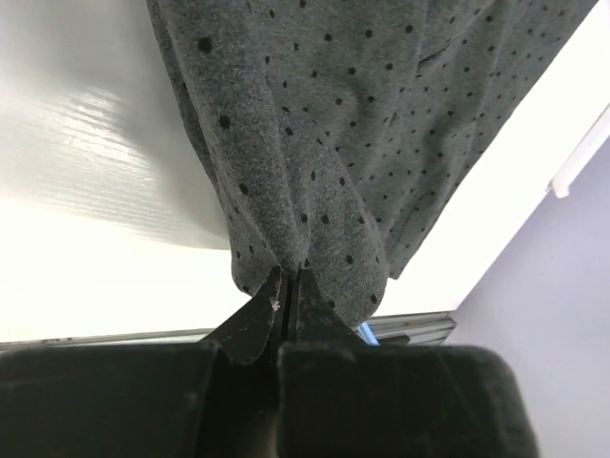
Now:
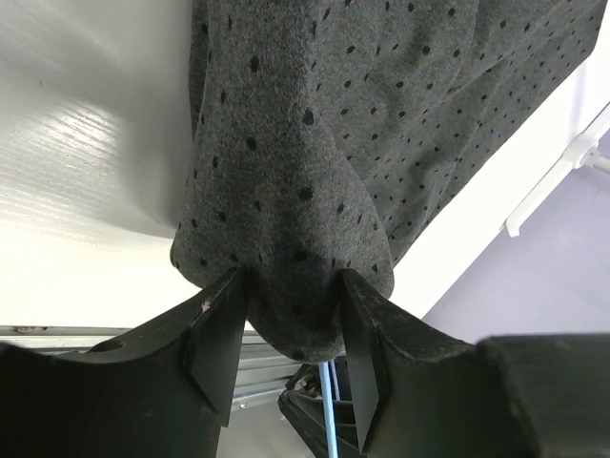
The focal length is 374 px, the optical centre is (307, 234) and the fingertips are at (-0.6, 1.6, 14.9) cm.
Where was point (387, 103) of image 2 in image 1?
[352, 91]
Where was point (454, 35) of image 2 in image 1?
[398, 13]
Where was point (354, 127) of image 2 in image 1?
[326, 122]
